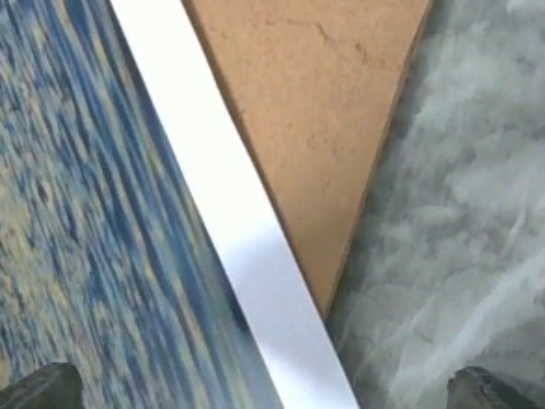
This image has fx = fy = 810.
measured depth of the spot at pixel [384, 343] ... 16 centimetres
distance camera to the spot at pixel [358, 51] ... 16 centimetres
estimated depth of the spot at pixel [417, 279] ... 15 centimetres
